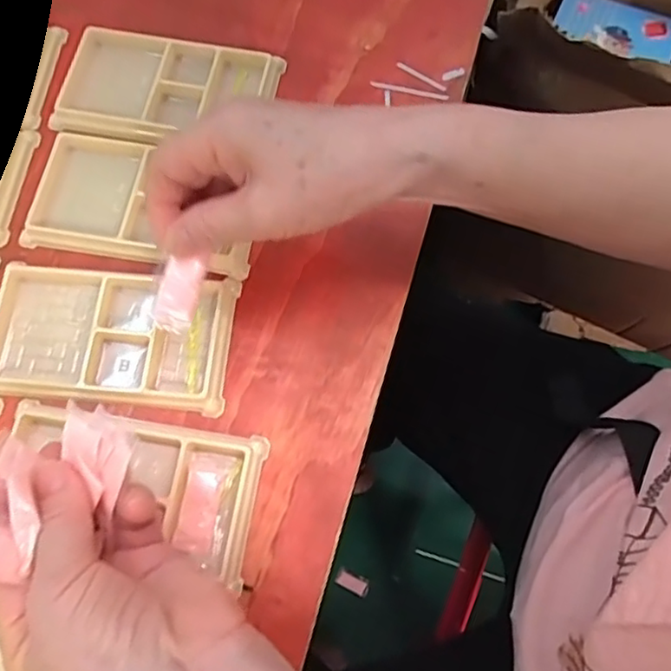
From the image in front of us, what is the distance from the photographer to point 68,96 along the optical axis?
0.41 m

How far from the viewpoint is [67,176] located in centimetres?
40.4

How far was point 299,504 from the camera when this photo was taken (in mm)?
327

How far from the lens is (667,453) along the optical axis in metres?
0.32

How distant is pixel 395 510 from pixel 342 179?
30.51 inches

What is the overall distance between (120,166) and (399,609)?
0.77 meters

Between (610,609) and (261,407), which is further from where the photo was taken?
(261,407)

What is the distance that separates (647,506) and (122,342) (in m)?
0.29

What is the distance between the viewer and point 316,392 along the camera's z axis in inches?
13.61

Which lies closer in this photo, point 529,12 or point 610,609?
point 610,609

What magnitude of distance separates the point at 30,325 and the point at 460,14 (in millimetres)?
352

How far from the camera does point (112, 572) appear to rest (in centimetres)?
23.5

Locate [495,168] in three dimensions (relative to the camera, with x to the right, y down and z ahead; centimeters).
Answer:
(7.2, -7.5, 27.9)

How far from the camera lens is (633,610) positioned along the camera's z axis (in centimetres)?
24.7

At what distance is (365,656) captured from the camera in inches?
34.67

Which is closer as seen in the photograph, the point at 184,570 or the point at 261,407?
the point at 184,570

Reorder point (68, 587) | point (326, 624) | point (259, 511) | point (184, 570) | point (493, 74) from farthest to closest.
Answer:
1. point (326, 624)
2. point (493, 74)
3. point (259, 511)
4. point (184, 570)
5. point (68, 587)

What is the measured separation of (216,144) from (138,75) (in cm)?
18.1

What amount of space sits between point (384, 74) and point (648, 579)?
13.02 inches

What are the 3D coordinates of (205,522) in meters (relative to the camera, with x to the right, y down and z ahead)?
(-0.067, 0.096, 0.320)

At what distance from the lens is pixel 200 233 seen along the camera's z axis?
30.0 cm

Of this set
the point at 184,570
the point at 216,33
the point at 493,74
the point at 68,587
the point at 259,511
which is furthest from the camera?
the point at 493,74

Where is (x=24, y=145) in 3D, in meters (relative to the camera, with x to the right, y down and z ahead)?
(-0.197, -0.120, 0.392)
